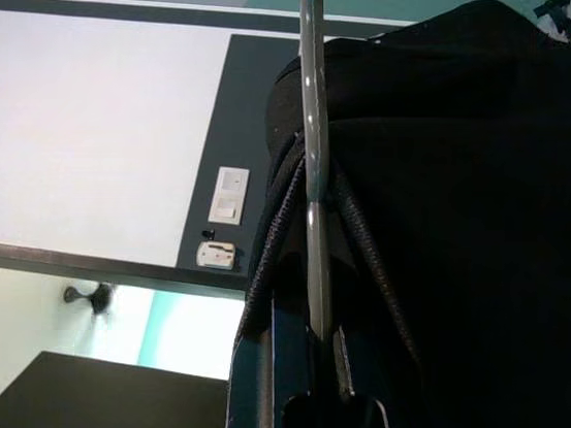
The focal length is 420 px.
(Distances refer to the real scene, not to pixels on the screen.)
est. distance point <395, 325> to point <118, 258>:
100.9 centimetres.
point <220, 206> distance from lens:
100.9 centimetres.
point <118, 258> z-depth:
99.0 centimetres.
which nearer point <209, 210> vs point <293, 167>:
Point <293, 167>.
